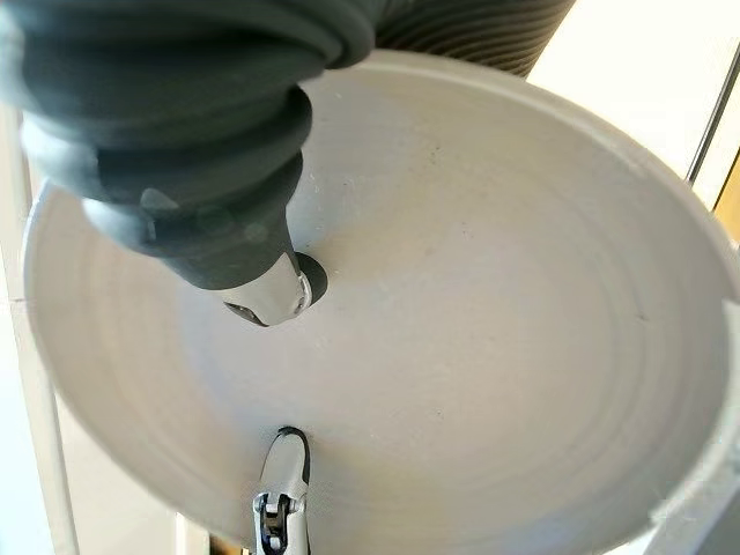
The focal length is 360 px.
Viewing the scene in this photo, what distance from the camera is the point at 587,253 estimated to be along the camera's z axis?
12.2 centimetres

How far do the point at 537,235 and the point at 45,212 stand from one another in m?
0.169

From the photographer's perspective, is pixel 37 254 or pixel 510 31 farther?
pixel 37 254

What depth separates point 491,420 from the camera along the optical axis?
0.535 feet

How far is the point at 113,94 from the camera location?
0.152 ft

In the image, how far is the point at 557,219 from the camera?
118 mm

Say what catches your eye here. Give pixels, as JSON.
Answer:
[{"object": "plate", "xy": [486, 325]}]

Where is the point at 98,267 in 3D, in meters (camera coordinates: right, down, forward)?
(-0.105, -0.011, 0.152)

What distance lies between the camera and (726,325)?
3.75 inches

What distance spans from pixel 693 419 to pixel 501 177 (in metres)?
0.103

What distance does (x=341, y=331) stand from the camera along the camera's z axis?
16.4 centimetres

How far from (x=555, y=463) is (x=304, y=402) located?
11.5cm

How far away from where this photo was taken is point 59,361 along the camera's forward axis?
16.1 cm

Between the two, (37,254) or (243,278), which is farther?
(37,254)

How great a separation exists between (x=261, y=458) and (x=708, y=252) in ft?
0.626

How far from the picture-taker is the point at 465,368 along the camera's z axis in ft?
0.514

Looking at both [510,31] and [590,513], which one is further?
[590,513]

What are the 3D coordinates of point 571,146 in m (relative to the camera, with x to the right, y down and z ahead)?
(0.059, -0.040, 0.098)
